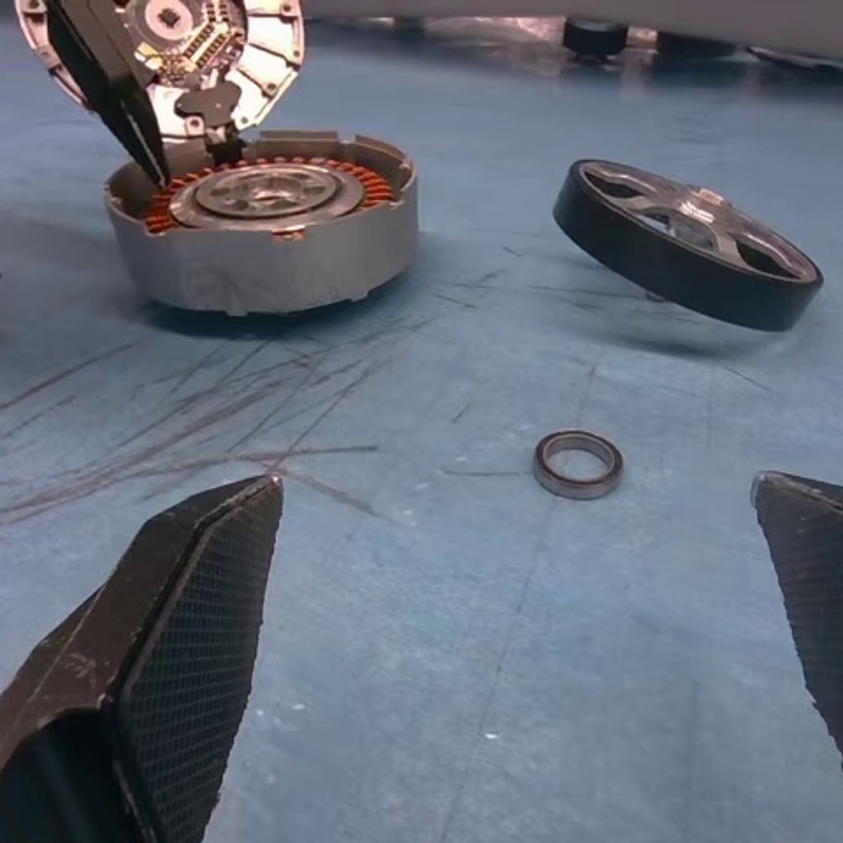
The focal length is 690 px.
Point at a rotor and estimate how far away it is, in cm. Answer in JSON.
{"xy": [685, 248], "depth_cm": 18.7}
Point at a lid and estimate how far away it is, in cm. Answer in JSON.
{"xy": [158, 27], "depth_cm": 24.6}
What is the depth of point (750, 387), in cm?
19.5
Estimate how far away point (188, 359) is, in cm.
19.8
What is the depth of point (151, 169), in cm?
21.5
